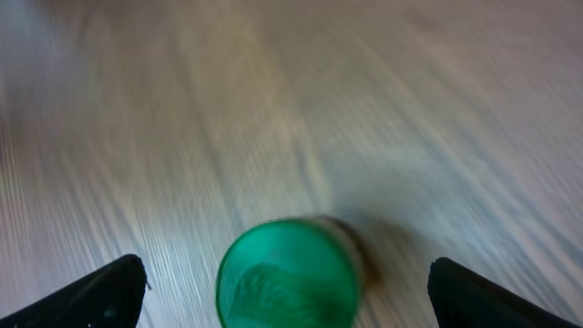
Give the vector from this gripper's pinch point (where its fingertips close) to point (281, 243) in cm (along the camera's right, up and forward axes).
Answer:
(-0.3, -0.1, 3.7)

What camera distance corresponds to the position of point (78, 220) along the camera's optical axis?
275 mm

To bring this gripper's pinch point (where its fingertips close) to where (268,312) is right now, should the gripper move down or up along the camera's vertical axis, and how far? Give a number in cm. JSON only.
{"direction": "down", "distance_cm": 2.9}

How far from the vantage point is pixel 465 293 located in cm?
7.6

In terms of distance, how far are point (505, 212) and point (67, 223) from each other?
1.178ft

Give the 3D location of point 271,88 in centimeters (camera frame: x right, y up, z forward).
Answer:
(-1.5, 6.1, 24.3)

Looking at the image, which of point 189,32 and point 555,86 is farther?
point 189,32

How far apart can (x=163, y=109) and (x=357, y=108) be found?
0.173 meters

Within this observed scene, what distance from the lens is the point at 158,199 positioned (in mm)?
255

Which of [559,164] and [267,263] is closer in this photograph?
[267,263]

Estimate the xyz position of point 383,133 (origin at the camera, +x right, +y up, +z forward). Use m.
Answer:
(0.068, 0.021, 0.213)

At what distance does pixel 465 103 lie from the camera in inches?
7.93

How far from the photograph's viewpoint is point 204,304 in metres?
0.227

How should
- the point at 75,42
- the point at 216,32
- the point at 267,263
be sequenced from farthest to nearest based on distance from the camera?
the point at 75,42
the point at 216,32
the point at 267,263

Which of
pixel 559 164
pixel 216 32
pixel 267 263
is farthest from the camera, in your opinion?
pixel 216 32

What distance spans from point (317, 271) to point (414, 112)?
0.140 meters

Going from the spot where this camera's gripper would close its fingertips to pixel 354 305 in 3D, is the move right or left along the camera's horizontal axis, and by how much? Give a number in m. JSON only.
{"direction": "right", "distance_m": 0.029}

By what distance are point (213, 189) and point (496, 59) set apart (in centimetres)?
22.7

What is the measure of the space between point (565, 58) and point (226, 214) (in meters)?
0.257

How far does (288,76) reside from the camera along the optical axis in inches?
9.49

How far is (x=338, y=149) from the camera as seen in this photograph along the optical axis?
0.721 feet

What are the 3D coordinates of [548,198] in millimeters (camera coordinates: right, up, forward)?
(159, -22, 179)

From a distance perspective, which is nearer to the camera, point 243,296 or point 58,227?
point 243,296

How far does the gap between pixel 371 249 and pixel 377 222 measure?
18 millimetres

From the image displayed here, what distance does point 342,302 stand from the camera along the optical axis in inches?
4.92

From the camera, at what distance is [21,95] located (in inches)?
12.88

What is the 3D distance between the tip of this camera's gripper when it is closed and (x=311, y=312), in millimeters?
39
